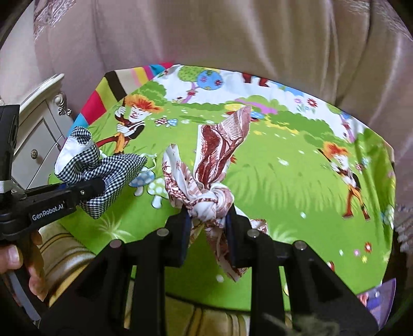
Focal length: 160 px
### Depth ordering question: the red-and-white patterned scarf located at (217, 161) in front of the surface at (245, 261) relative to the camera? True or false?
False

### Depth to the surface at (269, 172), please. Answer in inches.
Roughly 11.7 inches from the viewpoint.

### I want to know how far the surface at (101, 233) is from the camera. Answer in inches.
The camera is 7.8 inches from the surface at (101, 233).

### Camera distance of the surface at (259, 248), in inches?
The camera is 2.5 inches from the surface at (259, 248).

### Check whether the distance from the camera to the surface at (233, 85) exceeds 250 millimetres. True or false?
True

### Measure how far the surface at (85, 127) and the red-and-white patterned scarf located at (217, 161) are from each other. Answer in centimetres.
Close to 35.2 centimetres.

